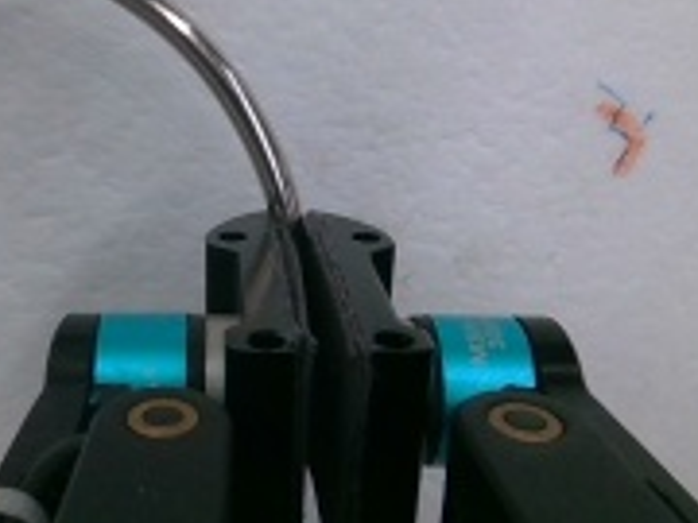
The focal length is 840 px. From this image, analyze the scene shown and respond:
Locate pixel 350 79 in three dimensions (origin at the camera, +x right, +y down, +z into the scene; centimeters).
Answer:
(0.0, -2.6, 12.0)

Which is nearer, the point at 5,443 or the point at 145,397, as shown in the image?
the point at 145,397

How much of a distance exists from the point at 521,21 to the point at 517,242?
32 mm

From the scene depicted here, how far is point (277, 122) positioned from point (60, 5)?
1.35 inches

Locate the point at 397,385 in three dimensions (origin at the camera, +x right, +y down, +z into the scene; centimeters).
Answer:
(0.4, 1.1, 7.9)

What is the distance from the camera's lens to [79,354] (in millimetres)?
82

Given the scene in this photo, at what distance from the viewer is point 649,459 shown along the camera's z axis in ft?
0.24

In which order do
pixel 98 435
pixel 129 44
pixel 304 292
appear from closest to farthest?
pixel 98 435 → pixel 304 292 → pixel 129 44

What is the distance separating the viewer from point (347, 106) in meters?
0.12

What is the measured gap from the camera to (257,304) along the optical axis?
0.09 metres

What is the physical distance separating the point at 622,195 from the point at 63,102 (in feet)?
0.27

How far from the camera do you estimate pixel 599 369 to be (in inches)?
5.34

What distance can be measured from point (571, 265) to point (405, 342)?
0.188 ft

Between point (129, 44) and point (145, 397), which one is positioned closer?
point (145, 397)

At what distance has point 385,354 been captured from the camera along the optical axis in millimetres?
78

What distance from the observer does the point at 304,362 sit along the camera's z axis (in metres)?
0.08

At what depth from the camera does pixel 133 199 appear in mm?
119

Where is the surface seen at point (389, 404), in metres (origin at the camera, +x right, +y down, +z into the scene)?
(0.003, 0.013, 0.080)

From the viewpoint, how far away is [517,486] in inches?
2.61

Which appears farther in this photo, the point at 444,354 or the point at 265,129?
the point at 265,129

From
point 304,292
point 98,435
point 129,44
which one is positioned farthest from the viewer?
point 129,44

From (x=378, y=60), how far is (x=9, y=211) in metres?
0.06
